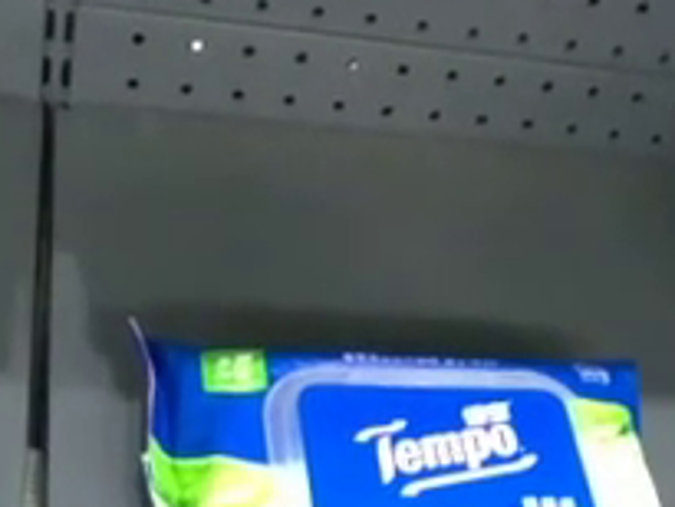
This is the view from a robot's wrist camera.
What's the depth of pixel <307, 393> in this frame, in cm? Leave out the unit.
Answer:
35.4
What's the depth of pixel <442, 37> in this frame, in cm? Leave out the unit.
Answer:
50.8
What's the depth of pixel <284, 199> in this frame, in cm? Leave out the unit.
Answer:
49.1
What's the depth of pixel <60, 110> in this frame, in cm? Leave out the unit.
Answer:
49.7
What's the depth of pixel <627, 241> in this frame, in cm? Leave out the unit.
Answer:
53.1
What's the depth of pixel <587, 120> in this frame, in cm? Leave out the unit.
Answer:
55.6
